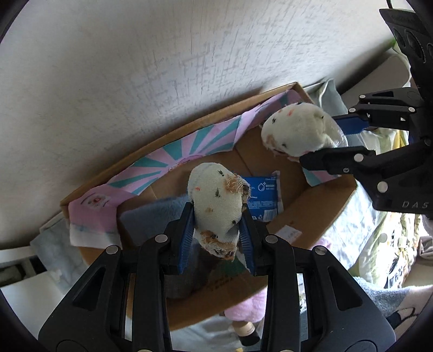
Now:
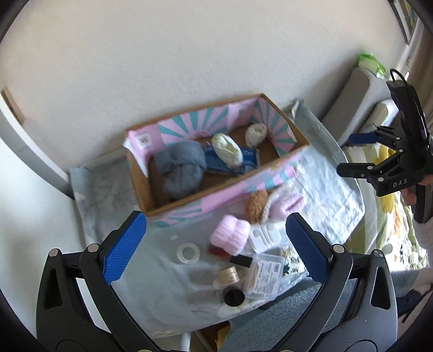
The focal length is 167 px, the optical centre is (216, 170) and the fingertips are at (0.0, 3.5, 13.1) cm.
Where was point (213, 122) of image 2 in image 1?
[211, 141]
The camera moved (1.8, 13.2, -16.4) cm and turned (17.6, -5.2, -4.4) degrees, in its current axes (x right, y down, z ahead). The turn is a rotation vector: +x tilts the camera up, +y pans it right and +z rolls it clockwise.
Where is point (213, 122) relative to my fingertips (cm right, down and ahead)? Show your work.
In image 1: (211, 141)
Lens distortion: small
With the camera's turn undone = (211, 141) rotated by (-17.6, 5.2, 4.4) degrees = (227, 193)
Disparity in y = 193 − 122 = 71 px
Pixels from centre = 193 − 170 = 23 px
Depth = (focal length × move down − pixels from centre × move ahead) ÷ disparity = (167 × 13.2 − 23 × (-16.4)) ÷ 71 = (2204.4 − (-377.2)) ÷ 71 = 2581.6 ÷ 71 = 36.4 cm
Right of the camera ≈ -0.6 cm
Down from the camera ≈ -10.7 cm
From the fingertips = (right, down, depth) − fingertips = (-0.6, -10.7, 36.4) − (0.0, 3.5, 13.1) = (-0.6, -14.2, 23.3) cm
Between the fingers? no
